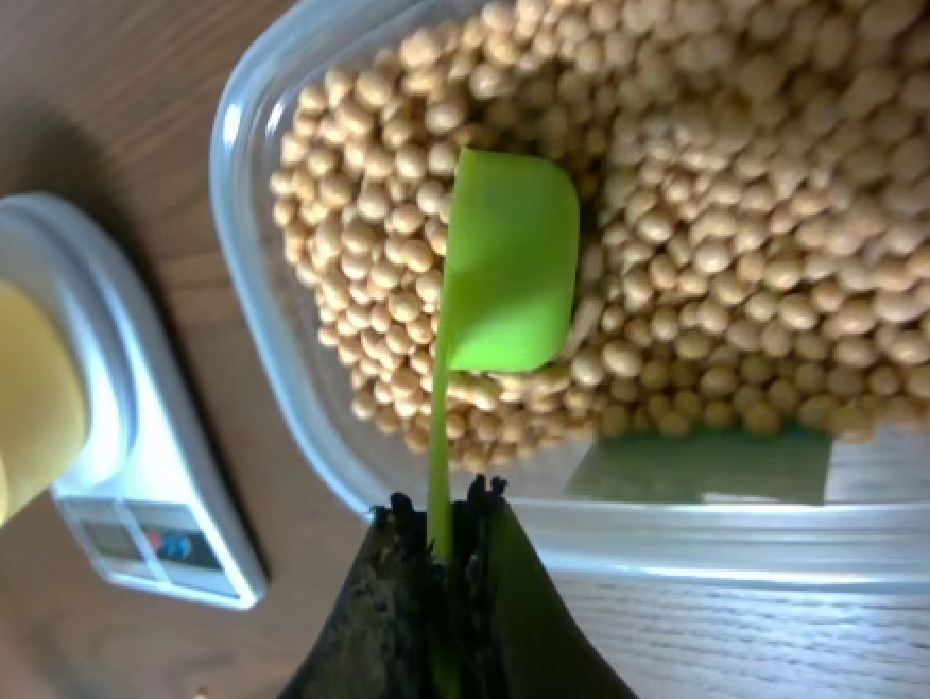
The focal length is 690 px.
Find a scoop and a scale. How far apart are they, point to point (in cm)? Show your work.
Scoop: at (517, 202), depth ~ 12.5 cm
Scale: at (139, 496), depth ~ 34.5 cm
Difference in the image plane ~ 19.5 cm
Depth difference = 34.5 - 12.5 = 22.0 cm
Distance = sqrt(difference in the image plane**2 + depth difference**2) = sqrt(19.5**2 + 22.0**2) = 29.4 cm
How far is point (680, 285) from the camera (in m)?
0.133
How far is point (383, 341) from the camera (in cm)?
16.3
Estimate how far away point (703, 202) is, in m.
0.124
